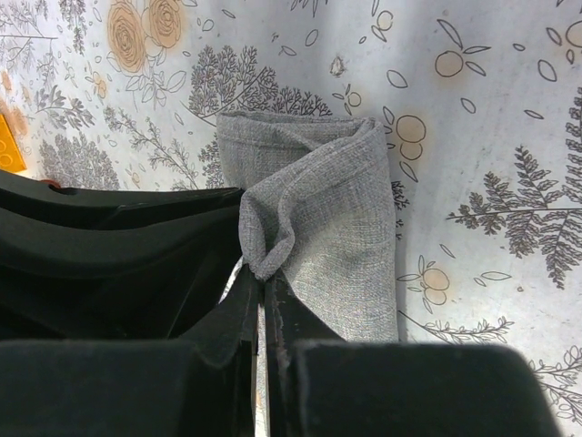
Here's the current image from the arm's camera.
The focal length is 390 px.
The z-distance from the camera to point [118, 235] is 4 inches.
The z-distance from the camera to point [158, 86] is 9 inches.
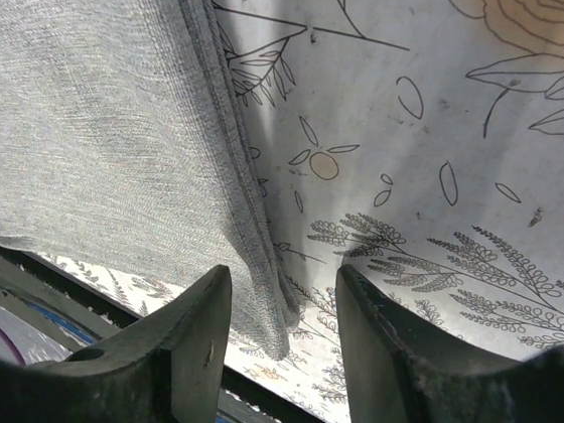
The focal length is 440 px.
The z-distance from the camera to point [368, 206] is 5 inches.
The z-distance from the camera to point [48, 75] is 6 inches.
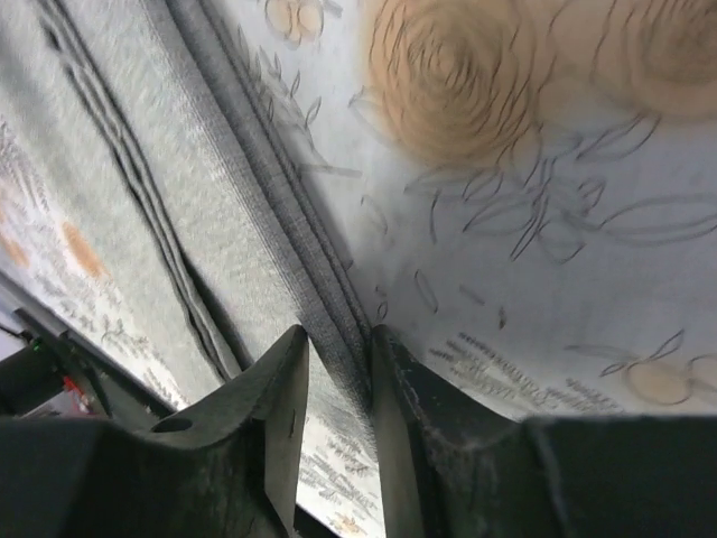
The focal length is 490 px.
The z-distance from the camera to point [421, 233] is 5 inches.
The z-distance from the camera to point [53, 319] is 19 inches.
